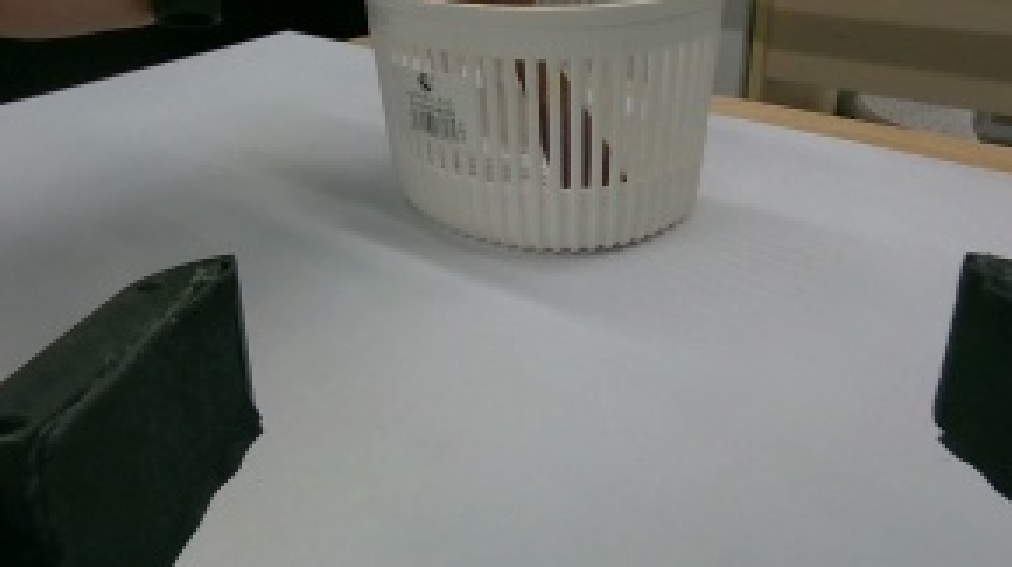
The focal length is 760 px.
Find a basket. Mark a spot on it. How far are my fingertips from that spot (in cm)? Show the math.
Where the fingertips would meet: at (587, 281), depth ~ 11.2 cm
Basket: at (541, 110), depth ~ 28.3 cm
Ahead = object depth - fingertip depth = 28.3 - 11.2 = 17.1 cm
Right of the fingertips ~ -0.4 cm
Down from the fingertips ~ -5.4 cm
Total distance = sqrt(ahead**2 + right**2 + down**2) = sqrt(17.1**2 + (-0.4)**2 + (-5.4)**2) = 17.9 cm
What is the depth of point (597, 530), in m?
0.190
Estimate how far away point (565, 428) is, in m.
0.224
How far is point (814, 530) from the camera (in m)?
0.188
